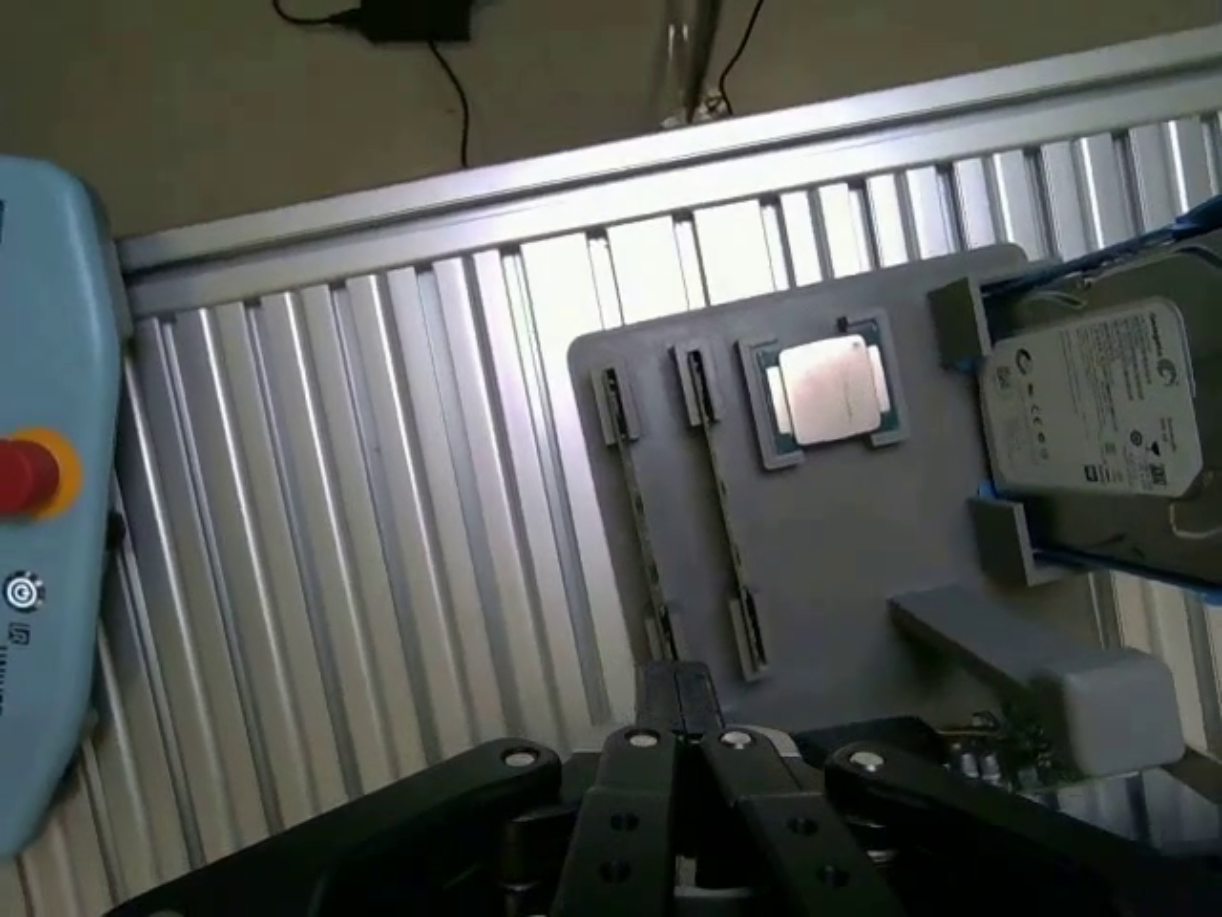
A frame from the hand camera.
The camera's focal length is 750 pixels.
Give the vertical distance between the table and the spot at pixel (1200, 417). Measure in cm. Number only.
12.4

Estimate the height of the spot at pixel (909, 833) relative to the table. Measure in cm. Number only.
24.2

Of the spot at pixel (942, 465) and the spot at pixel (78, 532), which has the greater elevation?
spot at pixel (78, 532)

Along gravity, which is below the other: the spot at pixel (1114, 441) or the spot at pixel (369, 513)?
spot at pixel (369, 513)

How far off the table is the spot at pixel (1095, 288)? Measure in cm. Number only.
9.4

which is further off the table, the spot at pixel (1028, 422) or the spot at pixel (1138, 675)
spot at pixel (1138, 675)

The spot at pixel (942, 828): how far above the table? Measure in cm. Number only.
24.5

